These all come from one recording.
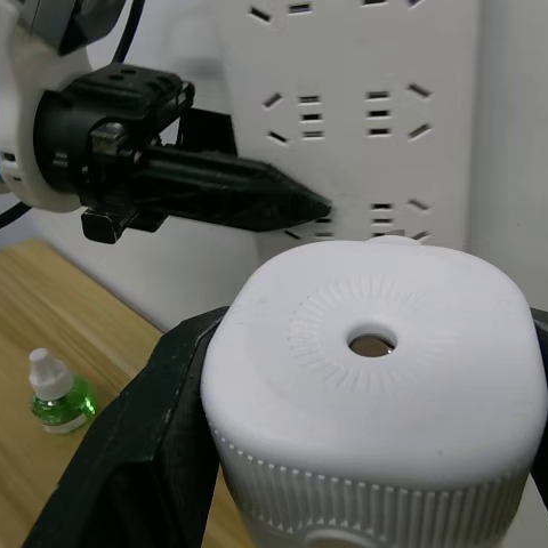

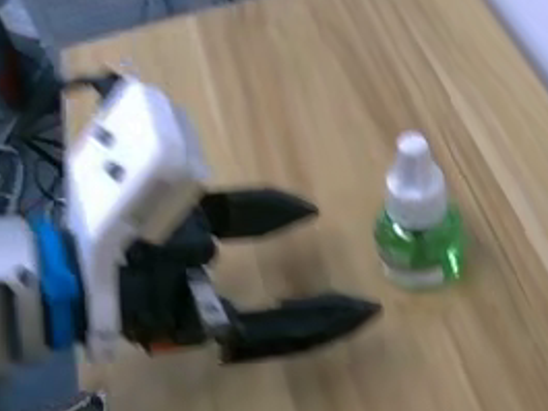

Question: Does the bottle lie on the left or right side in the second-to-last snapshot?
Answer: Left

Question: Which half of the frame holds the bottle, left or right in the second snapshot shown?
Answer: Right

